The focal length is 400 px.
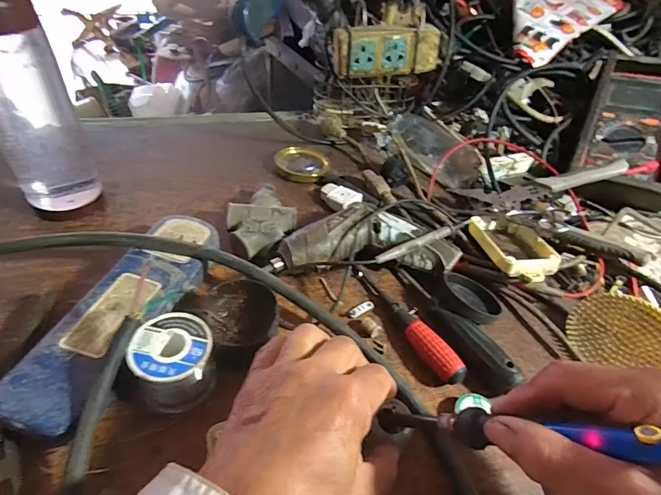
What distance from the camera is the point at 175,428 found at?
28.2 cm

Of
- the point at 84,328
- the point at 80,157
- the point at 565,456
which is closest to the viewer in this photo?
the point at 565,456

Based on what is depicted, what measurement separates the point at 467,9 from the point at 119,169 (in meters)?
0.564

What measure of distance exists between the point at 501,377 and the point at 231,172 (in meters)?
0.376

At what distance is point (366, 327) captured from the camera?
345 mm

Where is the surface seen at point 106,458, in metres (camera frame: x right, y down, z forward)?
(-0.140, 0.132, 0.251)

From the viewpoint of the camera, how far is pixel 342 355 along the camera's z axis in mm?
253

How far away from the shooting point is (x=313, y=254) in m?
0.365

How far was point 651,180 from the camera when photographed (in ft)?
1.502

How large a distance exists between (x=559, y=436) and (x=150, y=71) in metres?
2.504

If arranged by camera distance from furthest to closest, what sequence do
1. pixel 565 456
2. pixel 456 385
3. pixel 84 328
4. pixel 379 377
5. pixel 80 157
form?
pixel 80 157
pixel 456 385
pixel 84 328
pixel 379 377
pixel 565 456

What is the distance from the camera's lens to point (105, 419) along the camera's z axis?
27.4cm

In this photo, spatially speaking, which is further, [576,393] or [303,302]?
[303,302]

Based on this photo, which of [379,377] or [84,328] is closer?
[379,377]

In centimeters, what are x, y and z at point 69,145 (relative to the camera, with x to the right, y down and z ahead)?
(-23.0, -9.0, 36.1)

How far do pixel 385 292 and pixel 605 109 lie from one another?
0.396m

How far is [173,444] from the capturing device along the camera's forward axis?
0.894ft

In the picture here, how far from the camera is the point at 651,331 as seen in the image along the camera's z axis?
33.1cm

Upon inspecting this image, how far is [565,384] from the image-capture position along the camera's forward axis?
7.82 inches

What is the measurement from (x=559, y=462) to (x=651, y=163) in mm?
420

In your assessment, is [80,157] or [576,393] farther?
[80,157]

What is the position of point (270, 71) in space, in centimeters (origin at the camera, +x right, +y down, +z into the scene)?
(-15.1, -44.2, 102.6)

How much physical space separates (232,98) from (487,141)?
1391 millimetres
